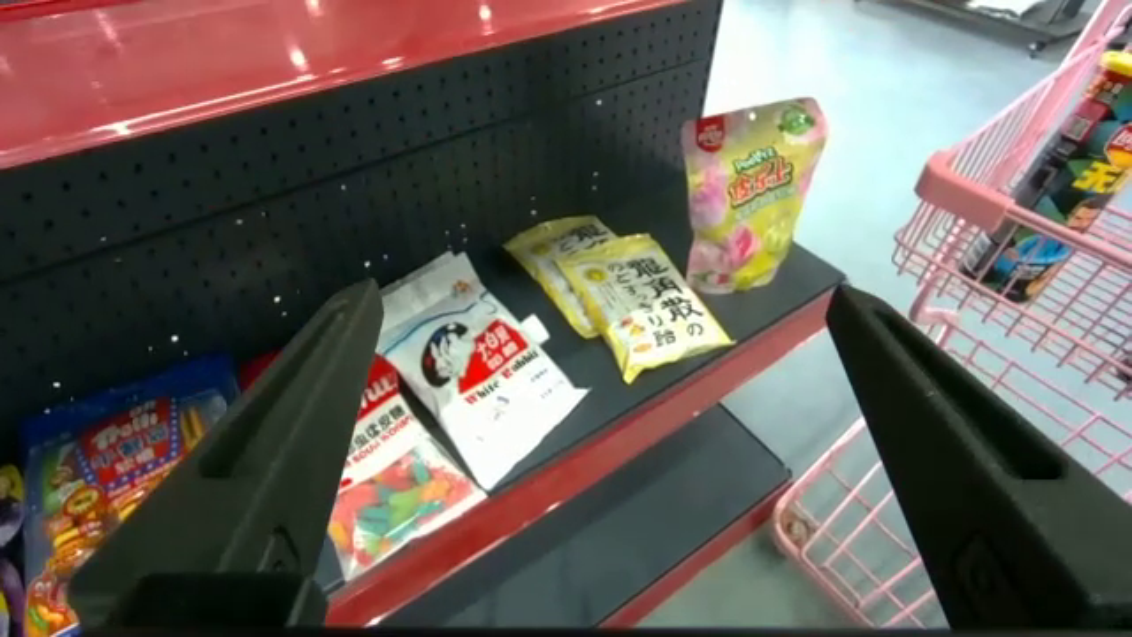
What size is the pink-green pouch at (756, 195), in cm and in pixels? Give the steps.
True size ≈ 19.4 cm
Edge pixels: (753, 106), (760, 285)
Size in pixels = √((760 − 753)² + (285 − 106)²) = 179 px
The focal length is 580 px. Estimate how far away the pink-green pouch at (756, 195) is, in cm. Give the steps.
Depth = focal length × true size / size in pixels = 580 × 19.4 / 179 = 62.9 cm
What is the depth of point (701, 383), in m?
0.584
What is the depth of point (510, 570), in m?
0.787
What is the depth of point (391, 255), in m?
0.622
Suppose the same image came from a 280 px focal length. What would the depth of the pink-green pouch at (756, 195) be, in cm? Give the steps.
Depth = focal length × true size / size in pixels = 280 × 19.4 / 179 = 30.3 cm
